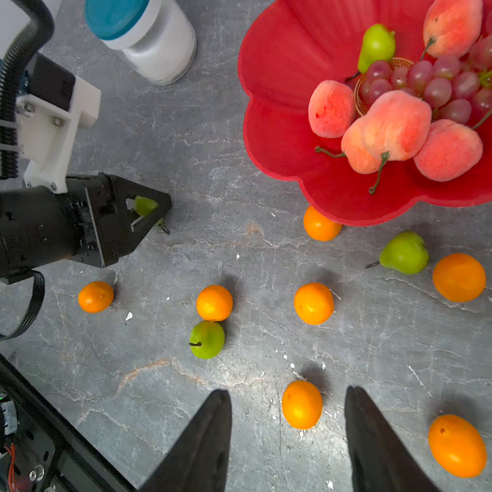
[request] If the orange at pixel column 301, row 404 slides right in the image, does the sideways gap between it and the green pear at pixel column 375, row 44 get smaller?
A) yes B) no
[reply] A
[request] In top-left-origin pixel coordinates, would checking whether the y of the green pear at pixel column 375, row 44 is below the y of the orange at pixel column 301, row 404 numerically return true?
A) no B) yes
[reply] B
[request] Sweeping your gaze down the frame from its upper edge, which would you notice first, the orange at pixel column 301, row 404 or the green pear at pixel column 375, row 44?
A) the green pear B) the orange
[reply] A
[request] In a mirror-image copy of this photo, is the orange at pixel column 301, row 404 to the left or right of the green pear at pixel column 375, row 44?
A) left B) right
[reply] B
